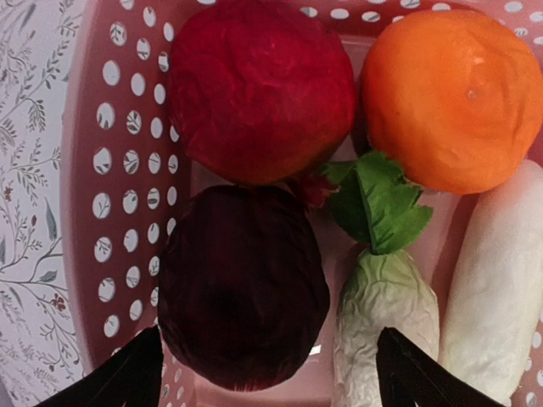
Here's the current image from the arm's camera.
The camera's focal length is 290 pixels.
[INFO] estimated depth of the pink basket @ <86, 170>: 7.6 cm
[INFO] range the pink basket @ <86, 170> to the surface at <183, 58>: 4.6 cm
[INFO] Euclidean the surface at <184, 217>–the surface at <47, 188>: 15.4 cm
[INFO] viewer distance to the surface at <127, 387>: 6.6 cm
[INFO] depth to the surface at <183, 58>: 8.0 cm
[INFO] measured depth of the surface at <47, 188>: 17.2 cm
